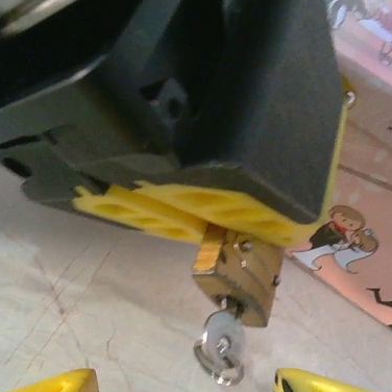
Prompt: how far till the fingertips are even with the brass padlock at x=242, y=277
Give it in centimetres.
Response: 1.8cm

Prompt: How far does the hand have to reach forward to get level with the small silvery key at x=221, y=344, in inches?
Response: 0.6in

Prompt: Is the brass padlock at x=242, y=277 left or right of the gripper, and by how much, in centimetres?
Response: 1.4cm to the right

